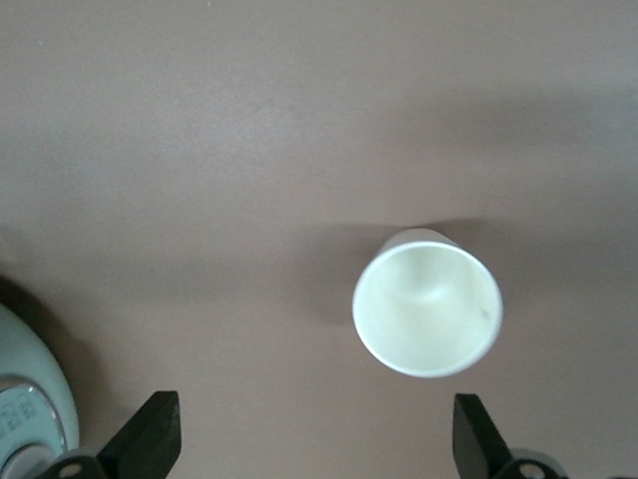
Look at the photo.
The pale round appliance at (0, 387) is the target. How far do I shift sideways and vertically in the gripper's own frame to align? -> It's 0.215 m to the left and 0.044 m down in the gripper's frame.
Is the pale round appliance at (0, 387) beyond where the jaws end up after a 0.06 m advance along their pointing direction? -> Yes
